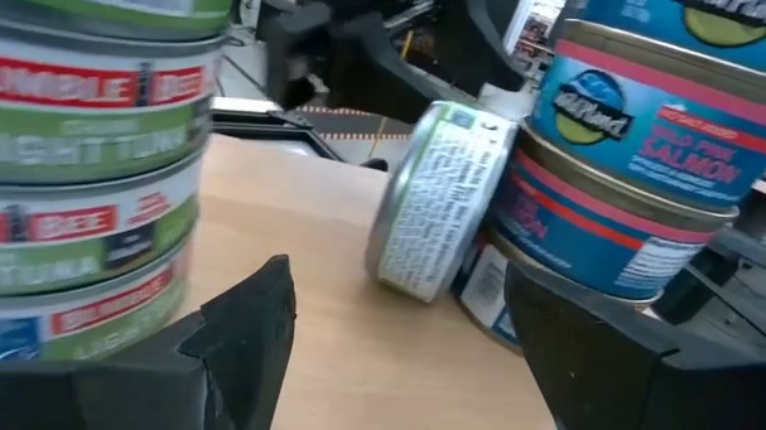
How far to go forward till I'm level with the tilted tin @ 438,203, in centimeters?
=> 4.1 centimeters
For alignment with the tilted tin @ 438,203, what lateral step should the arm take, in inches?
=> right: 0.6 inches
